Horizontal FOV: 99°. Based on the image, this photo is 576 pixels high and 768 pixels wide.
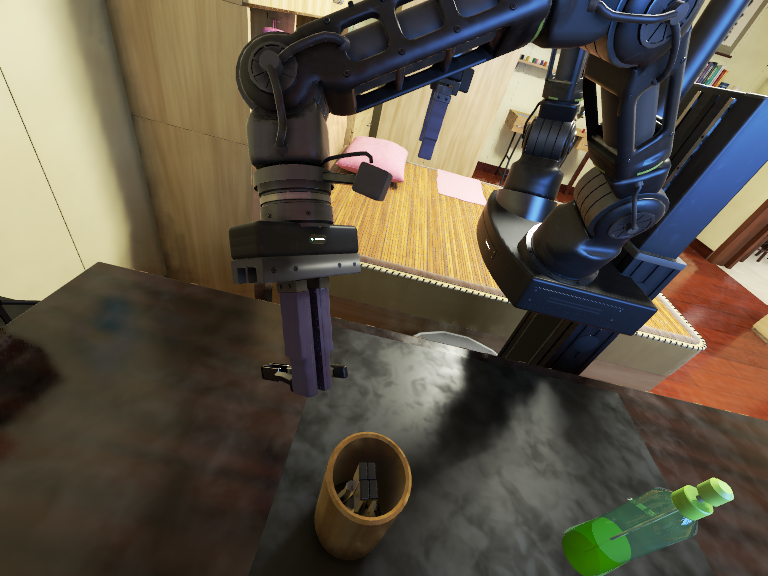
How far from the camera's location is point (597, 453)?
535mm

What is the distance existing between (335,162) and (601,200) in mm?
1901

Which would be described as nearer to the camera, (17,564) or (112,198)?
(17,564)

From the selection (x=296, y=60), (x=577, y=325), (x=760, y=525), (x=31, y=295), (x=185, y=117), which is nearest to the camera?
(x=296, y=60)

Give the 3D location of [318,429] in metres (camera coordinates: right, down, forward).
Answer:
(-0.092, 0.199, 0.463)

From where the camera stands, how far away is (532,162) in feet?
2.781

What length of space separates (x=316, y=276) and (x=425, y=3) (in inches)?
9.52

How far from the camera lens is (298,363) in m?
0.298

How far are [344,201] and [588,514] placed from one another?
1586 mm

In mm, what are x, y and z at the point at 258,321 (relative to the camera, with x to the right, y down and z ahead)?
(-224, 60, 588)

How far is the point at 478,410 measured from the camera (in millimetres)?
547

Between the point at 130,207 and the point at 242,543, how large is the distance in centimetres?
125.9

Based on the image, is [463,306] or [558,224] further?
[463,306]

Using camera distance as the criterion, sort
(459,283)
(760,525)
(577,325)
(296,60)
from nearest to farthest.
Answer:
1. (296,60)
2. (760,525)
3. (577,325)
4. (459,283)

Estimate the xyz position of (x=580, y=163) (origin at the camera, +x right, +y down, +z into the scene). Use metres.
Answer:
(2.497, -1.582, 4.186)

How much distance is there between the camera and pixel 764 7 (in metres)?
3.204

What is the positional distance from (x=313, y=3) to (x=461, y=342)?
1.531 m

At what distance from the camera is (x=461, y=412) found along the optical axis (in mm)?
537

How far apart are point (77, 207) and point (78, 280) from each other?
0.605 m

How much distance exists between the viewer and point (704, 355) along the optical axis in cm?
220.2

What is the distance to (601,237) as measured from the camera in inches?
21.70

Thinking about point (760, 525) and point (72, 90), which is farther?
point (72, 90)

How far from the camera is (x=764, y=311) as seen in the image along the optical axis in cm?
296.5
